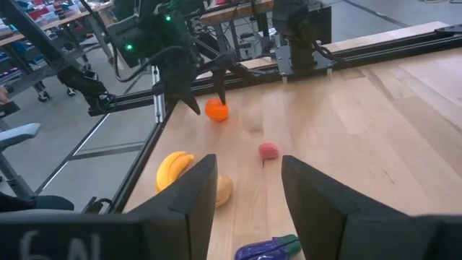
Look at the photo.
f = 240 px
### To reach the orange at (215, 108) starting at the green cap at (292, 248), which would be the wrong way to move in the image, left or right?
Right

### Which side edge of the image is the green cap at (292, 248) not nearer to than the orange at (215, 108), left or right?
Left

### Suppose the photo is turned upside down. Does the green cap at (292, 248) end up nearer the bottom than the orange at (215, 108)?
No

